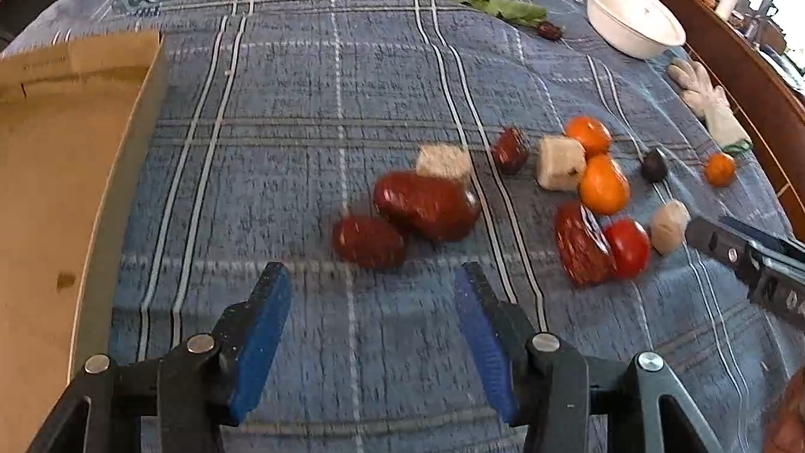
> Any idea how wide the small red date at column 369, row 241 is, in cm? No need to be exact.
3
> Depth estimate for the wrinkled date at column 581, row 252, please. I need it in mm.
149
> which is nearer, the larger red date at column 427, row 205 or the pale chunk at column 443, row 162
larger red date
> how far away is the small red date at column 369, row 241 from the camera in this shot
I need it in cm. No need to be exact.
14
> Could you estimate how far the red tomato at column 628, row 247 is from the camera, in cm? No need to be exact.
15
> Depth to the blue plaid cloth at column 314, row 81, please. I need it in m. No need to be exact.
0.22
